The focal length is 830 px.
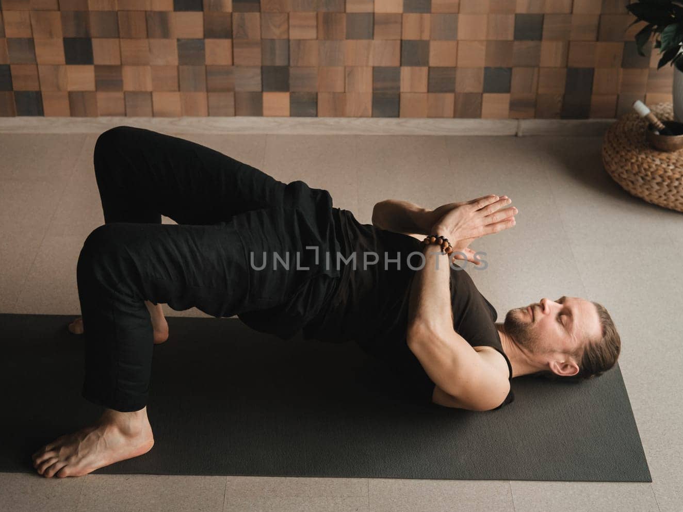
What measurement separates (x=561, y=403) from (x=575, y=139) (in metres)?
1.76

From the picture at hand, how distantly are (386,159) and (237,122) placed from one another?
701 millimetres

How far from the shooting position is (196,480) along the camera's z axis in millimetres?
2093

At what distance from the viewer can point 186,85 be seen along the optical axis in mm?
3678

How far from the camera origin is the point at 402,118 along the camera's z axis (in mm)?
3734

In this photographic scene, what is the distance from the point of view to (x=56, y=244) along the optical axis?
298cm

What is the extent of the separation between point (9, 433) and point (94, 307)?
0.53 metres

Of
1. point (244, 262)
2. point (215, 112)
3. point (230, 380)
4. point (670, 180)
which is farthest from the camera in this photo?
point (215, 112)

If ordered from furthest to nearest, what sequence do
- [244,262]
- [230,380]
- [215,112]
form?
[215,112] → [230,380] → [244,262]

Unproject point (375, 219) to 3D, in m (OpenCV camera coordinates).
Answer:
(0.10, -0.11, 2.46)

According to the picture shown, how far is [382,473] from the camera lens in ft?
6.95

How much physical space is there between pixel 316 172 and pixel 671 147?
1420mm

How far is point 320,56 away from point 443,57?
0.54 m

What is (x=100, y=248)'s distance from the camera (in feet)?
6.28

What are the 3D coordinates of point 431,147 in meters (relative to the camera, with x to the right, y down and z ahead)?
(0.40, -0.48, 3.67)

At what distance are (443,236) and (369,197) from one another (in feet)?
3.88

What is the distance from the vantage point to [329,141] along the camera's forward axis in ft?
12.1

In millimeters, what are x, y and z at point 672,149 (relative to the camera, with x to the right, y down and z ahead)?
(1306, -420, 3251)

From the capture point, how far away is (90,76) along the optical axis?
144 inches

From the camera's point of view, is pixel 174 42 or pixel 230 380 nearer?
pixel 230 380

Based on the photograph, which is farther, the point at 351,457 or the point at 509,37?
the point at 509,37

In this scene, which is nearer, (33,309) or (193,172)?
(193,172)

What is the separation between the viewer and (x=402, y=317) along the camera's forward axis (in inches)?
83.9
